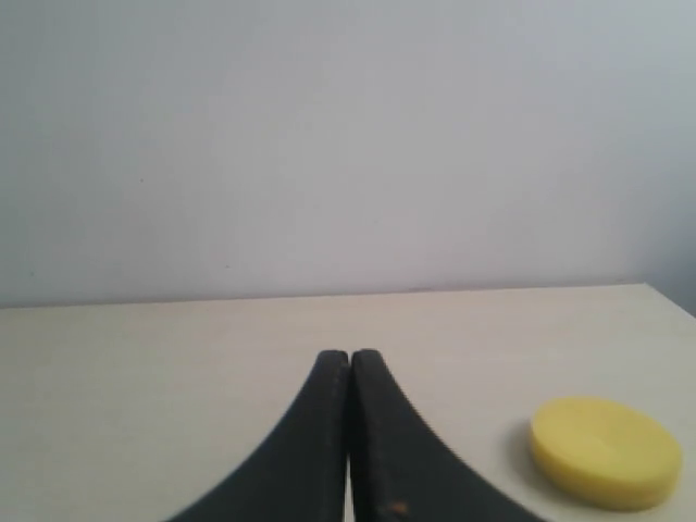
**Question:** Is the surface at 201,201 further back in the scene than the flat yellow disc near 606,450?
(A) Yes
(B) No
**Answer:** (A)

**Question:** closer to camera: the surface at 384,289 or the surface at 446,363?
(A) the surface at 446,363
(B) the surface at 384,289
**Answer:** (A)

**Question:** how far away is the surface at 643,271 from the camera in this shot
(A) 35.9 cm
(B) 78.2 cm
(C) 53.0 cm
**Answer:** (B)

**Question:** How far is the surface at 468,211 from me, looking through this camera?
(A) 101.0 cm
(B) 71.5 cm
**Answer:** (B)

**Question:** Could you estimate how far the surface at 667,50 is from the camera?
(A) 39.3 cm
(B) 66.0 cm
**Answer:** (B)

